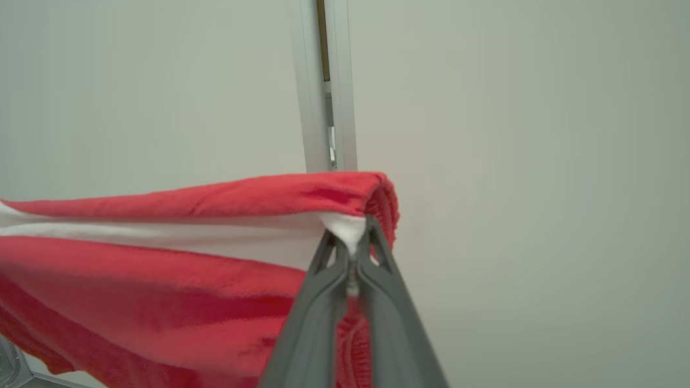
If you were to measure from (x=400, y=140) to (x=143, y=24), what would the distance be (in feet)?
1.50

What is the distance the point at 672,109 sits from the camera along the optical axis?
0.36 meters

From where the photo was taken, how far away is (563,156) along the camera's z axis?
396 millimetres

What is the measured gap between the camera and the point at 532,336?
44.7 centimetres

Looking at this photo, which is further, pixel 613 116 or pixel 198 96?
pixel 198 96

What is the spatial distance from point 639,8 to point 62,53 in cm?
87.3

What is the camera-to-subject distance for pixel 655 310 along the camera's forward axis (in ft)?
1.32

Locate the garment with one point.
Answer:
[153,284]

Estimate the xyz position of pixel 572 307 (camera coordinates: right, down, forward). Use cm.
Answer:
(30.6, 15.3, 42.6)

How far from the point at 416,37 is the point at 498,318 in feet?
1.32

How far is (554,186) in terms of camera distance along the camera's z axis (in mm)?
404

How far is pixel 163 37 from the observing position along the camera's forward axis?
510mm

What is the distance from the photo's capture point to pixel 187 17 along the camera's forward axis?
494 millimetres

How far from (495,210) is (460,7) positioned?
262 mm

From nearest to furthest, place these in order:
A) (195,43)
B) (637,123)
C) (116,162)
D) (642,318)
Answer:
(637,123) < (642,318) < (195,43) < (116,162)

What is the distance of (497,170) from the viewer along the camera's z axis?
1.372ft

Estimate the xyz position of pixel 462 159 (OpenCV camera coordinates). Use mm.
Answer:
(155, -46, 427)

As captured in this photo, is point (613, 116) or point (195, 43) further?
point (195, 43)
